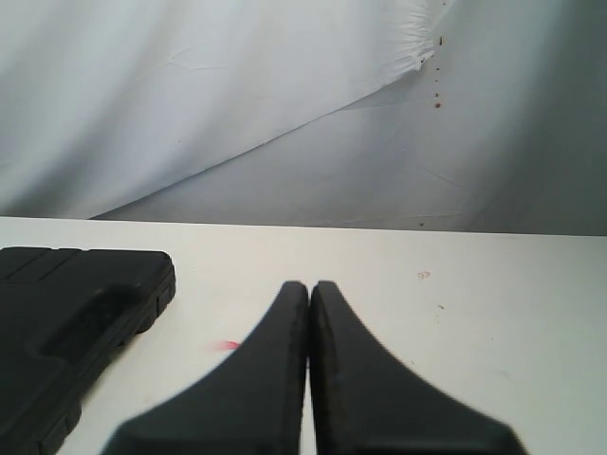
Question: How far away along the pointing direction is the case seen at <67, 322> from the gripper fingertips in meters?
Answer: around 0.259 meters

Question: The case seen at <67, 322> - right of the hand or not? True or false?
Answer: false

